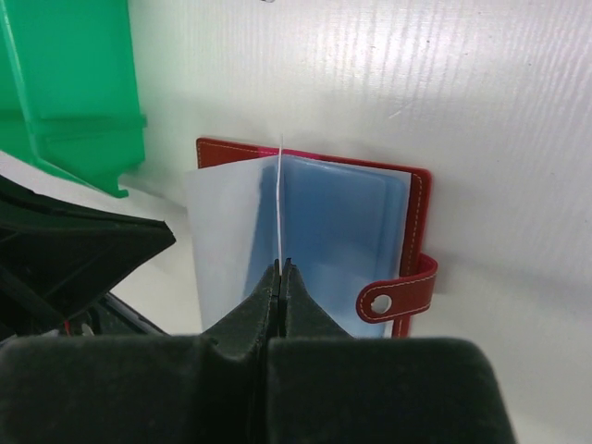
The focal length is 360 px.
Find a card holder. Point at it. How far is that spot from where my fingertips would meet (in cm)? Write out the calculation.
Where the fingertips would meet: pixel (283, 272), depth ≈ 14.9 cm
Card holder: pixel (371, 180), depth ≈ 17.4 cm
Forward = object depth − fingertip depth = 17.4 − 14.9 = 2.5 cm
Right of the fingertips ≈ 4.1 cm
Down from the fingertips ≈ -4.0 cm
Straight-line distance = √(forward² + right² + down²) = √(2.5² + 4.1² + (-4.0)²) = 6.2 cm
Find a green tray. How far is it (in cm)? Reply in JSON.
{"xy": [72, 122], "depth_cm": 23.3}
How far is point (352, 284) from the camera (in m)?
0.194
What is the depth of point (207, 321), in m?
0.210
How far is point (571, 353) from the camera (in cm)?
15.3
